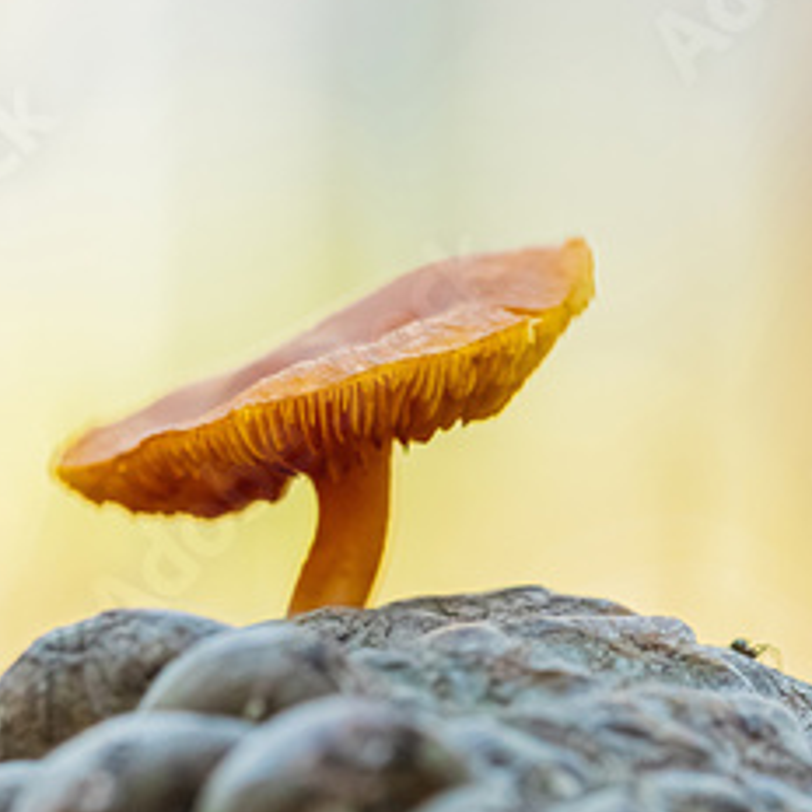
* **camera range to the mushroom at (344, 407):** 3.9 inches
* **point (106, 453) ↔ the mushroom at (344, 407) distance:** 0.6 inches
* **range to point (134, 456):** 4.1 inches
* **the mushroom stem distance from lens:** 4.2 inches
